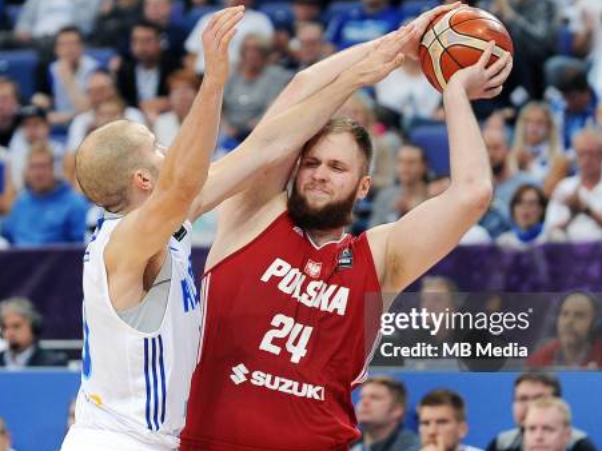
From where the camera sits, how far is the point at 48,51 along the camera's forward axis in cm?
2875

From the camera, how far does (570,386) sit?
15.0 m

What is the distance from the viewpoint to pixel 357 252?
1128 centimetres

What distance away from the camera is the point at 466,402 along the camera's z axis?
15322 mm

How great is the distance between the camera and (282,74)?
25.6 m

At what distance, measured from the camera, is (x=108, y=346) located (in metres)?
10.4

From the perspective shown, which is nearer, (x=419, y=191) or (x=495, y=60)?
(x=495, y=60)

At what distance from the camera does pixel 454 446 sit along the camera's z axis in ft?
51.2

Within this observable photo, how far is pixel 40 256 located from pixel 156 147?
10289 millimetres

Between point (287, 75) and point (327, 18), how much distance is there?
2.37 metres

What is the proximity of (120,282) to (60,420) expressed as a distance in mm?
6653

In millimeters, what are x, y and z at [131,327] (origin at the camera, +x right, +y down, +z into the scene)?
(-577, 347, 10291)

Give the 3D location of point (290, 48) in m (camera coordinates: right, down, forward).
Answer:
(-0.09, -1.56, 26.67)

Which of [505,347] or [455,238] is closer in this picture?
[455,238]

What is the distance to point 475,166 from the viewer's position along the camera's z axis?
35.2 ft

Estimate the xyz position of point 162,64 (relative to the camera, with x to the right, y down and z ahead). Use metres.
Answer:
(-1.24, -1.44, 27.09)

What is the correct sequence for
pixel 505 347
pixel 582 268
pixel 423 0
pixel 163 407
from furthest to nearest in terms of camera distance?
pixel 423 0 → pixel 582 268 → pixel 505 347 → pixel 163 407

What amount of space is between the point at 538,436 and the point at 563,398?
0.23 metres

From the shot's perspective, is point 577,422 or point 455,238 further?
point 577,422

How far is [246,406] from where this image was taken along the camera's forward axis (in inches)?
431

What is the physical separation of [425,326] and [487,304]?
1.60ft

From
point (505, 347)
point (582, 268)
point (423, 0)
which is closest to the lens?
point (505, 347)

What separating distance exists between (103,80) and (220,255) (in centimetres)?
1445
